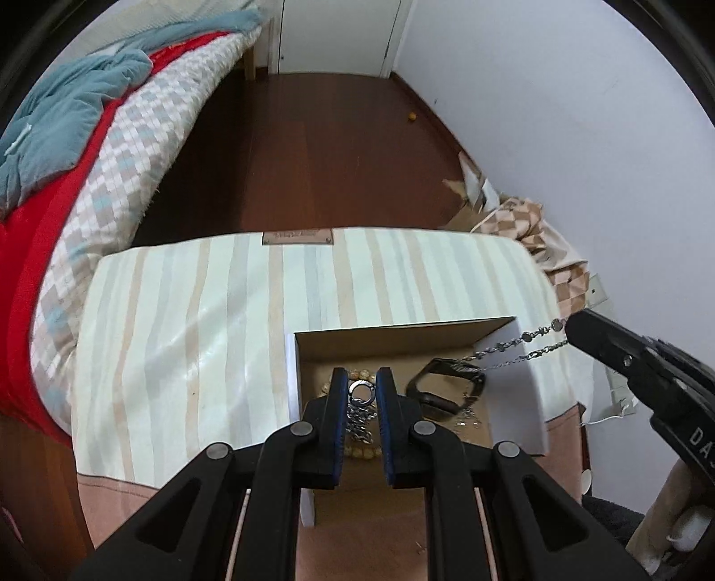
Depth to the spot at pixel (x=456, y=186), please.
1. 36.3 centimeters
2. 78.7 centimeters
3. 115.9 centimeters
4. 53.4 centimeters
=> 2
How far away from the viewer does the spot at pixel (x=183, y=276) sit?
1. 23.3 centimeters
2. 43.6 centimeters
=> 1
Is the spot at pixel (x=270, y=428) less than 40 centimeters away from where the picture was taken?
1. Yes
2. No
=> 1
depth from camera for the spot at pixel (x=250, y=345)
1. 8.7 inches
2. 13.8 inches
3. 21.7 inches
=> 1
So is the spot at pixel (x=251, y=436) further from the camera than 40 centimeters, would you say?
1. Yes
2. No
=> 2
